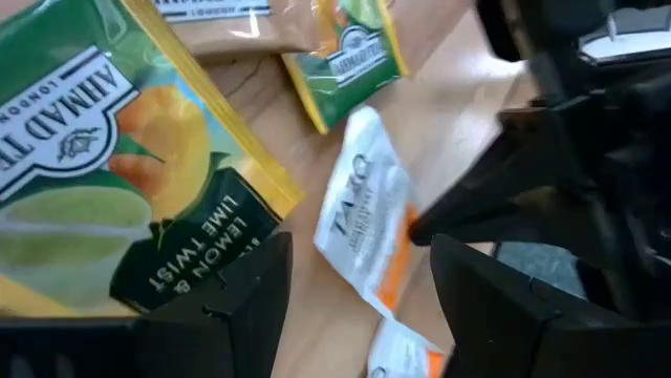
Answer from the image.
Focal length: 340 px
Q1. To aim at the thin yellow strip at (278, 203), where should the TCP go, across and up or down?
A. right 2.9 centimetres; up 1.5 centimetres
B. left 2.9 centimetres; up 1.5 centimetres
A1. B

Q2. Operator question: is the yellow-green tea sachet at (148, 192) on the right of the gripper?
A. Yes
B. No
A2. B

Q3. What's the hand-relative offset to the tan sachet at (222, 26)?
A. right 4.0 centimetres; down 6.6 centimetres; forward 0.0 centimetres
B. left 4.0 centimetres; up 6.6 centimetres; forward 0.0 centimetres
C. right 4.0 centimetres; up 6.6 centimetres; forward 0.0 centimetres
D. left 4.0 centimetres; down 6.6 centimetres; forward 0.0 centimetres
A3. B

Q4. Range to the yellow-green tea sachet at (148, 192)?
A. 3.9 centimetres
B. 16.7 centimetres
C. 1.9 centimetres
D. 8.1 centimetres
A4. D

